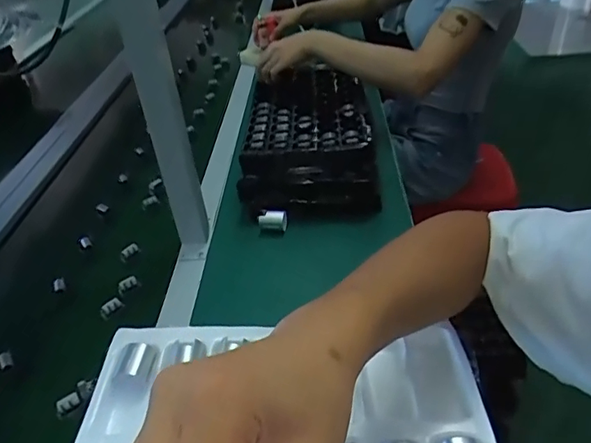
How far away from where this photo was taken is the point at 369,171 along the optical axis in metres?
0.77

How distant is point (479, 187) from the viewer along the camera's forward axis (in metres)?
1.31

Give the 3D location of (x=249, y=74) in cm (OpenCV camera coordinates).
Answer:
(-12.2, -38.8, 134.2)

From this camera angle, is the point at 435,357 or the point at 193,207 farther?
the point at 193,207

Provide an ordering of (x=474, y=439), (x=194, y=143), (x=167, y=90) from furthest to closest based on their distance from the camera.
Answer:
(x=194, y=143) > (x=167, y=90) > (x=474, y=439)

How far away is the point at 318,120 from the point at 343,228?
0.23 meters

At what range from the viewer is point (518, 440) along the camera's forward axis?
115.7 cm

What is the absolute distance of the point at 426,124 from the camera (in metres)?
1.20

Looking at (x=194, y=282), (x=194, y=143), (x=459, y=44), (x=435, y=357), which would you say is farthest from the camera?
(x=194, y=143)

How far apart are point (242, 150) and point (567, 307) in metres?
0.56

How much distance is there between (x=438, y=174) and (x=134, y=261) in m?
0.75

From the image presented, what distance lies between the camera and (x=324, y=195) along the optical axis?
2.510ft

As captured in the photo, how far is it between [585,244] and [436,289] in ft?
0.32

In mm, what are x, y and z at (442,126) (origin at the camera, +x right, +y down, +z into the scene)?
(344, -222, 1186)

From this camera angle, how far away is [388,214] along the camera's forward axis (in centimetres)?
80.5

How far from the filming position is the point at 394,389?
0.41m

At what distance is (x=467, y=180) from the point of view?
1253 millimetres

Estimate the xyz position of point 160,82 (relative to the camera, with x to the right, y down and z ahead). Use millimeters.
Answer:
(-168, -174, 634)

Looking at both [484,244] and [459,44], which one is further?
[459,44]

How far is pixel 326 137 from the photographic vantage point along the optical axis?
0.83m

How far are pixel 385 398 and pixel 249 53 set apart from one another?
1.26 meters

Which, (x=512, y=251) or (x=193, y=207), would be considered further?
(x=193, y=207)

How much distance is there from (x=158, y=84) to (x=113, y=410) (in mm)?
390
